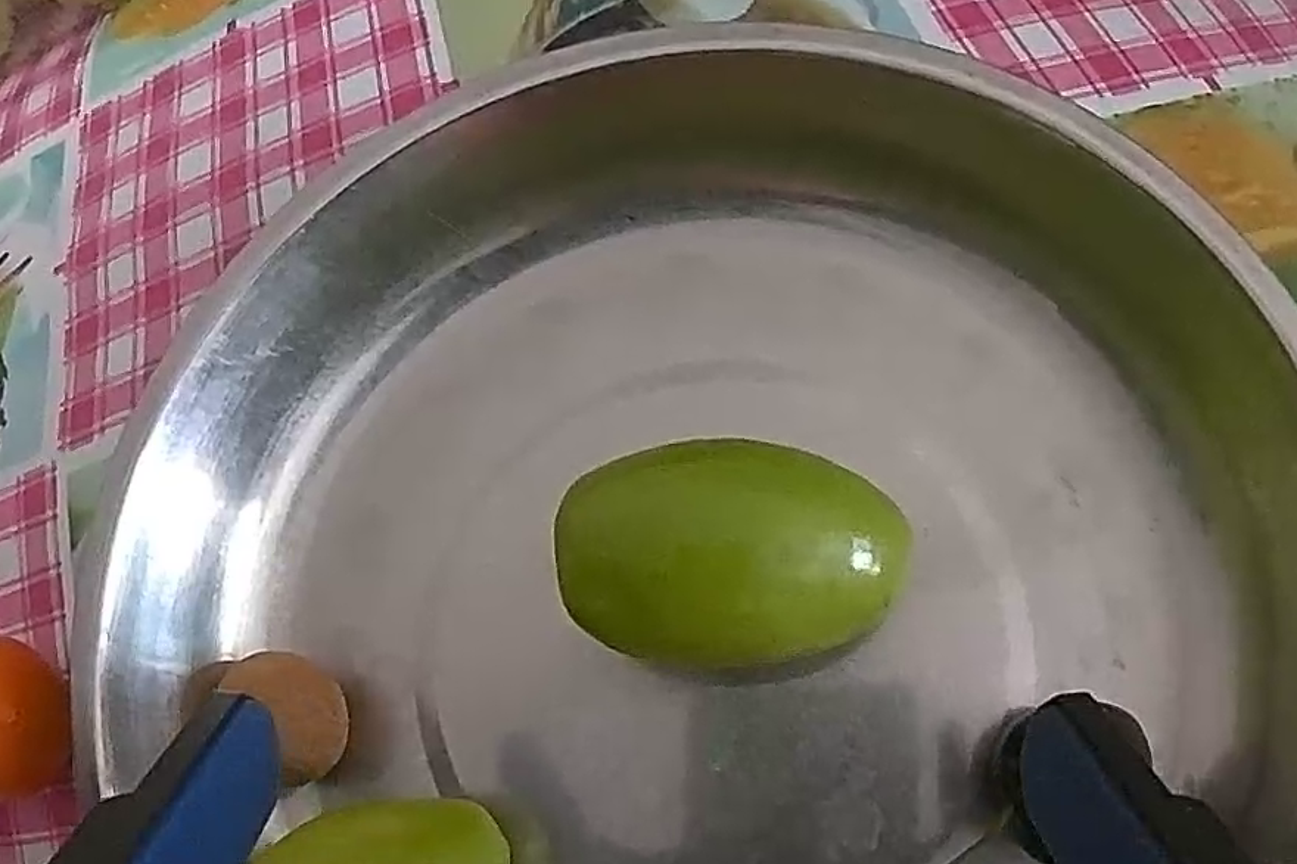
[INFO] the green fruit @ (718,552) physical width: 4cm
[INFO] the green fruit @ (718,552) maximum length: 6cm
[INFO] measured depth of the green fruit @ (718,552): 13cm
